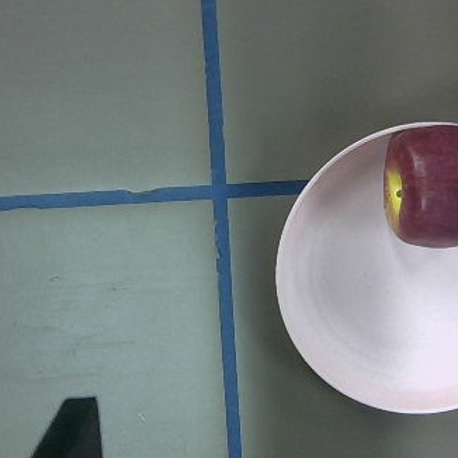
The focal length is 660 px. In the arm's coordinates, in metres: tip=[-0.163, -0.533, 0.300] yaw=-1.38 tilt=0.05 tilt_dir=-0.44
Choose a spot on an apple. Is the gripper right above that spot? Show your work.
Apple: pixel (448, 173)
Spot straight below the gripper: (263, 237)
Error right in the image ≈ 0.106 m
Error up in the image ≈ 0.046 m
Image right, in the arm's axes = (cos(yaw), sin(yaw)) = (cos(-1.38), sin(-1.38)) = (0.190, -0.982)
Image up, in the arm's axes = (-sin(yaw), cos(yaw)) = (0.982, 0.190)
Move = error right · image right + error up · image up = 0.106 · (0.190, -0.982) + 0.046 · (0.982, 0.190) = (0.065, -0.095) m
New position = tip + move = (-0.163, -0.533) + (0.065, -0.095) = (-0.098, -0.628) m
Length of the move = √(0.065² + (-0.095)²) = 0.115 m
Lined up (within 0.02 m)? 0.115 ≥ 0.02, so no
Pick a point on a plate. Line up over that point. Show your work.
Plate: pixel (416, 330)
Spot straight below the gripper: (263, 237)
Error right in the image ≈ 0.108 m
Error up in the image ≈ -0.069 m
Image right, in the arm's axes = (cos(yaw), sin(yaw)) = (cos(-1.38), sin(-1.38)) = (0.190, -0.982)
Image up, in the arm's axes = (-sin(yaw), cos(yaw)) = (0.982, 0.190)
Move = error right · image right + error up · image up = 0.108 · (0.190, -0.982) + (-0.069) · (0.982, 0.190) = (-0.047, -0.119) m
New position = tip + move = (-0.163, -0.533) + (-0.047, -0.119) = (-0.210, -0.652) m
Length of the move = √((-0.047)² + (-0.119)²) = 0.128 m
Already lined up (within 0.02 m)? 0.128 ≥ 0.02, so no
